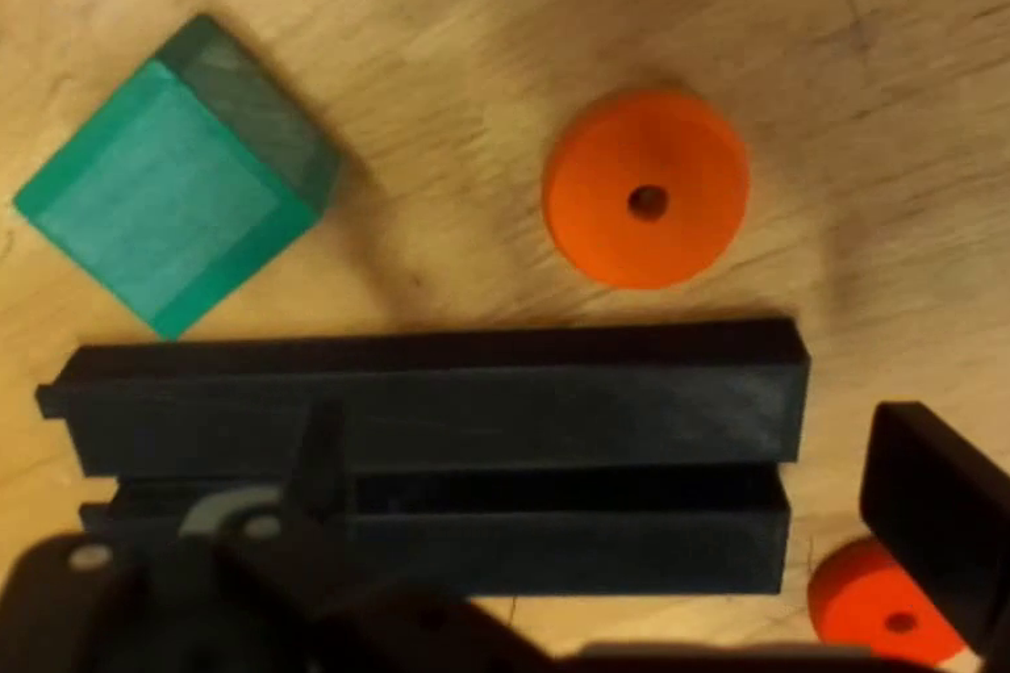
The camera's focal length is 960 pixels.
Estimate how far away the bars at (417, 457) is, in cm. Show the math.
Actual size ≈ 14.6 cm
Edges: (78, 459), (797, 455)
Size in the image = √((797 - 78)² + (459 - 455)²) = 719 px
Distance = focal length · actual size / size in the image = 960 · 14.6 / 719 = 19.5 cm
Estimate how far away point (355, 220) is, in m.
0.185
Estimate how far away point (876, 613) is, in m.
0.212
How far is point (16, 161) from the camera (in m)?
0.186
